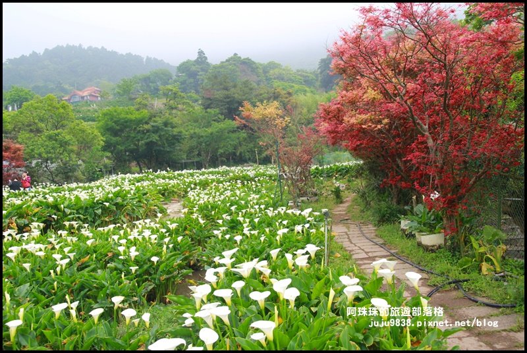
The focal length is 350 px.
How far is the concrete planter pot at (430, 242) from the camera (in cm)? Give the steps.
Edge pixels: (420, 241), (444, 241)
Real size ~ 32.6 cm
Size in pixels = 444 - 420 = 24 px
Distance from the camera = focal length * real size / size in pixels = 350 * 32.6 / 24 = 475.4 cm
